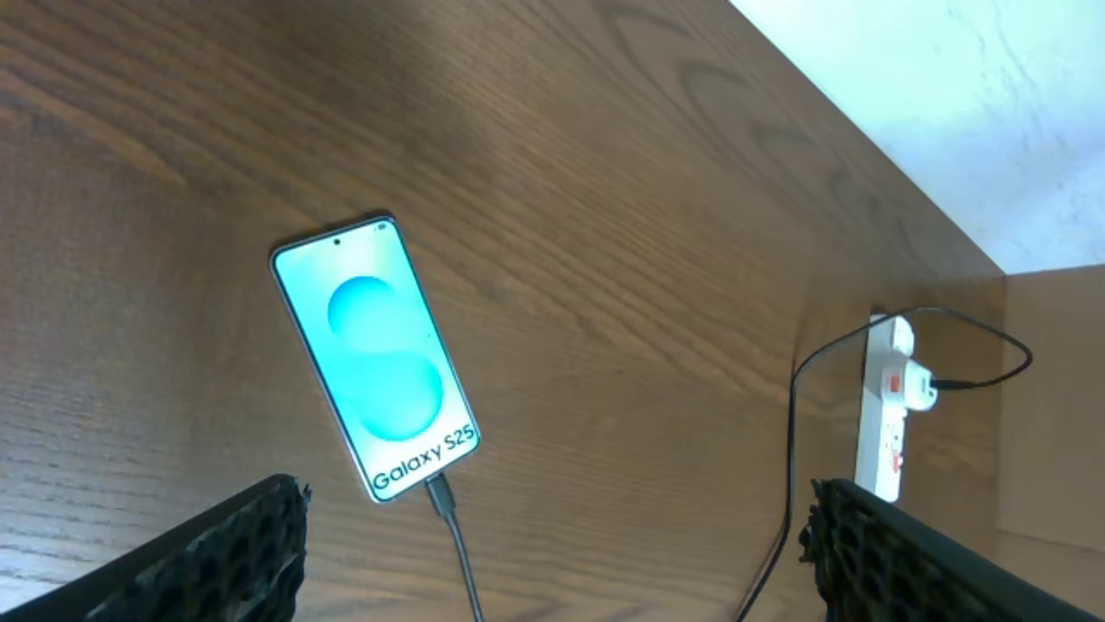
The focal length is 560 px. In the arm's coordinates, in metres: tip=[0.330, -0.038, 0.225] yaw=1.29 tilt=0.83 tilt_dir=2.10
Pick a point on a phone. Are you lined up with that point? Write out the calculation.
Phone: at (347, 279)
Where the gripper would land, going straight down: (277, 416)
Error right in the image ≈ 0.027 m
Error up in the image ≈ 0.071 m
Image right, in the arm's axes = (cos(yaw), sin(yaw)) = (cos(1.29), sin(1.29)) = (0.277, 0.961)
Image up, in the arm's axes = (-sin(yaw), cos(yaw)) = (-0.961, 0.277)
Move = error right × image right + error up × image up = 0.027 × (0.277, 0.961) + 0.071 × (-0.961, 0.277) = (-0.061, 0.046) m
Goal = tip + move = (0.330, -0.038) + (-0.061, 0.046) = (0.269, 0.008) m
Distance to move = √((-0.061)² + 0.046²) = 0.076 m
Lined up (within 0.02 m)? 0.076 ≥ 0.02, so no
